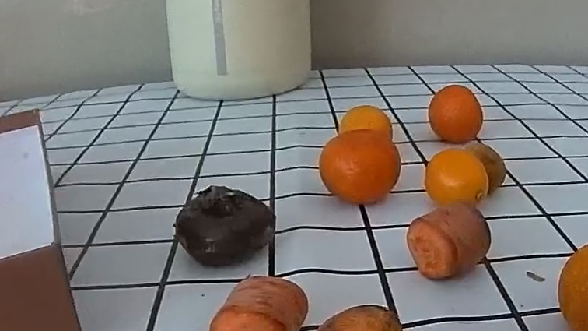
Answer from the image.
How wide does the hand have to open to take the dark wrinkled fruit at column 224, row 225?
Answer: Something like 1.5 in.
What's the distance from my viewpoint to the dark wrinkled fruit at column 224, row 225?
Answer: Looks like 9.6 in.
